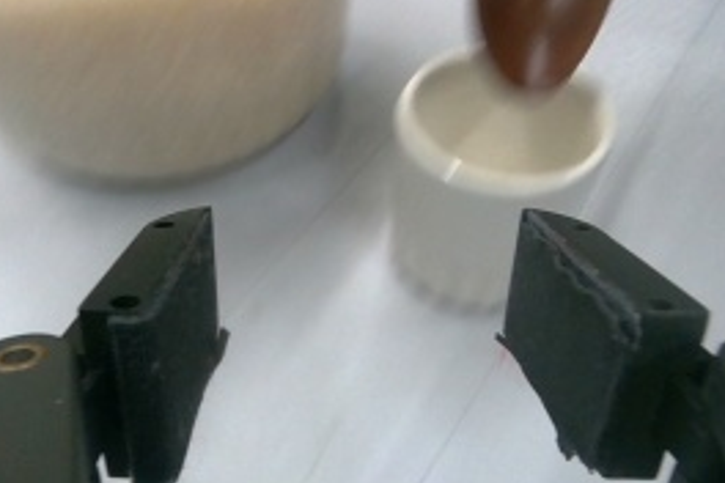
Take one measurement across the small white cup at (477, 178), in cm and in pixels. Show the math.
True size ≈ 5.6 cm
Opposite edges: (396, 157), (579, 205)
Size in the image = √((579 − 396)² + (205 − 157)²) = 189 px
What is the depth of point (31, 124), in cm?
22.0
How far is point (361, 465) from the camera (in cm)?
19.4
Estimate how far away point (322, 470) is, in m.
0.194
